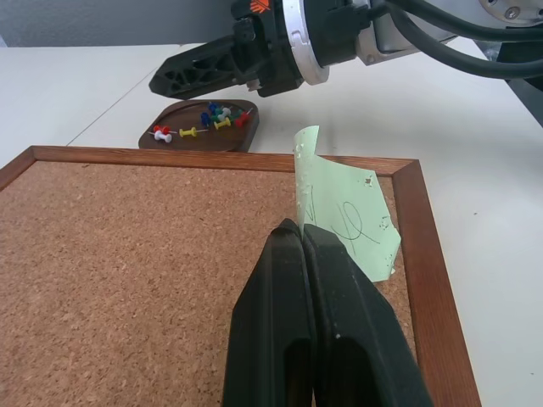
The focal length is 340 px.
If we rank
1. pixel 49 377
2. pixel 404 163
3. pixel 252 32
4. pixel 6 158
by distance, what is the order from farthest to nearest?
1. pixel 6 158
2. pixel 404 163
3. pixel 252 32
4. pixel 49 377

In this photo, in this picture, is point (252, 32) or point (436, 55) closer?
point (436, 55)

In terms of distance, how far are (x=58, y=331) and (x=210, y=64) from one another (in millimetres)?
166

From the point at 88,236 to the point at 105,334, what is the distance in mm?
68

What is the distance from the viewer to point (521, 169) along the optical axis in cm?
22.2

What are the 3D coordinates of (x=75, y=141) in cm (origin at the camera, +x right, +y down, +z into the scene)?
(-16.3, -5.4, 27.6)

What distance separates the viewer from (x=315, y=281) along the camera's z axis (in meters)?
0.068

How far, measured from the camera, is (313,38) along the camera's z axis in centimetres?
18.9

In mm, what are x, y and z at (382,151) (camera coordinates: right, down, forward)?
(80, -40, 243)

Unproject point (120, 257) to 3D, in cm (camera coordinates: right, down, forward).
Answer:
(-7.9, 2.7, 17.4)

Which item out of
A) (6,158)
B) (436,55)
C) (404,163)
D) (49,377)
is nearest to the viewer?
(49,377)

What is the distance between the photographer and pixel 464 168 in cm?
22.4

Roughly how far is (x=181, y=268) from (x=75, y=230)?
0.077 meters

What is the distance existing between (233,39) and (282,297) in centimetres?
18.0

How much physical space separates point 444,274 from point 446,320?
0.024m

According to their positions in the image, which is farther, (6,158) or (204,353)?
(6,158)

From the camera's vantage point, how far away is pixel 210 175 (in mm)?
224

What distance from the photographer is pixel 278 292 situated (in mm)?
64

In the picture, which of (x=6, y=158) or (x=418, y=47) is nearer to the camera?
(x=418, y=47)

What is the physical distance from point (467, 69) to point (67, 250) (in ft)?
0.738

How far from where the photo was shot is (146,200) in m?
0.208

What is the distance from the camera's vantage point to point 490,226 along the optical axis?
0.185 metres

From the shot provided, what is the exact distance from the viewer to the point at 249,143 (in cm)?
25.9
